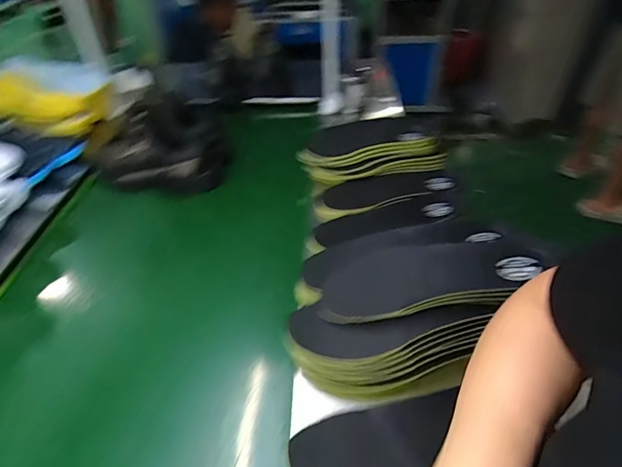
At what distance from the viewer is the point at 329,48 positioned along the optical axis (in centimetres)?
103.2

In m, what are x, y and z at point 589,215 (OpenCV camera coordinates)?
(1.498, -0.099, 2.134)

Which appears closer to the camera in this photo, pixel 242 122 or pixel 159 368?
pixel 159 368

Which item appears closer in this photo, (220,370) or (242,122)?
(220,370)

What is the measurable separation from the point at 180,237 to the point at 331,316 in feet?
1.595

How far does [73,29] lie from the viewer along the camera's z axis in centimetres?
113.0

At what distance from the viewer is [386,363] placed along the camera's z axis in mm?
504

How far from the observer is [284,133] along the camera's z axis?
1250 mm

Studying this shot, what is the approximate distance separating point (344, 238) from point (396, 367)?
279 millimetres

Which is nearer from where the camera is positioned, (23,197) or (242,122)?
(23,197)

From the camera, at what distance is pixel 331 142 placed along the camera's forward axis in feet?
4.109

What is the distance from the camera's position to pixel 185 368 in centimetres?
69.9

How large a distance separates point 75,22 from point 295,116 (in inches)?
26.38

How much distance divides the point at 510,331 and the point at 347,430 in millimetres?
263

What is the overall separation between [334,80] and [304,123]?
180 mm

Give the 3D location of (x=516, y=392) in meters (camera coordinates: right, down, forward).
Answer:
(0.142, 0.109, 0.273)

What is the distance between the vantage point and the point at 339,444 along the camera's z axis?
474 mm

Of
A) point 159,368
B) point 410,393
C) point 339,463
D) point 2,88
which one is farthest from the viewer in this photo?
point 2,88

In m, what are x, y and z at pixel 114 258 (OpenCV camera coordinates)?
(-0.413, 0.053, 0.834)

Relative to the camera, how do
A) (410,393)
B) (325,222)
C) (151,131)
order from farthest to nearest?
(151,131)
(325,222)
(410,393)

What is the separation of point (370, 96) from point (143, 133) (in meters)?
0.644

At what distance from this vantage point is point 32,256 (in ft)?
2.707

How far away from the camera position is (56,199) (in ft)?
2.956
